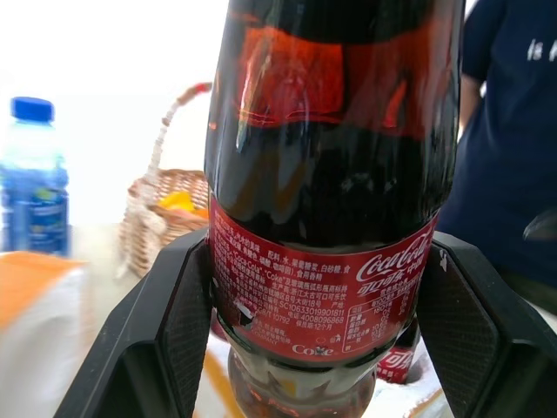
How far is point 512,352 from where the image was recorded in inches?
2.25

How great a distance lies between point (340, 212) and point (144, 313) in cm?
4.0

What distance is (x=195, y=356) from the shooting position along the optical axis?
0.075 m

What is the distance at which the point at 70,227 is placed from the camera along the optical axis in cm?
41.8

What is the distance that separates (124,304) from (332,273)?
40 millimetres

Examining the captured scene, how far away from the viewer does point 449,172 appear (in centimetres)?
6.4

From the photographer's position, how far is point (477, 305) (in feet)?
0.209

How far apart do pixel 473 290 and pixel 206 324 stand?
0.059 metres

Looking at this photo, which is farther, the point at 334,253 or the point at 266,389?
the point at 266,389

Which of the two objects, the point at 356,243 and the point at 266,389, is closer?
the point at 356,243

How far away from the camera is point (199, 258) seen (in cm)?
8.1

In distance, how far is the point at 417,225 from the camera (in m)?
0.063

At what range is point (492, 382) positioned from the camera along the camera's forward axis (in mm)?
61

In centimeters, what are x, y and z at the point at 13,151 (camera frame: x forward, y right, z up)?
(35.3, -27.4, 6.2)

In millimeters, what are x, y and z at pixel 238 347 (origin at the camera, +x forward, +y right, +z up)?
(79, -9, -31)

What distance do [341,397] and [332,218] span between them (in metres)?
0.052

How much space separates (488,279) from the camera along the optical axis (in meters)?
0.068

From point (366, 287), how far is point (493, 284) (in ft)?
0.084

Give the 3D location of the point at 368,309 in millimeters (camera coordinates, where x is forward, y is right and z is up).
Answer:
(67, 18, -19)
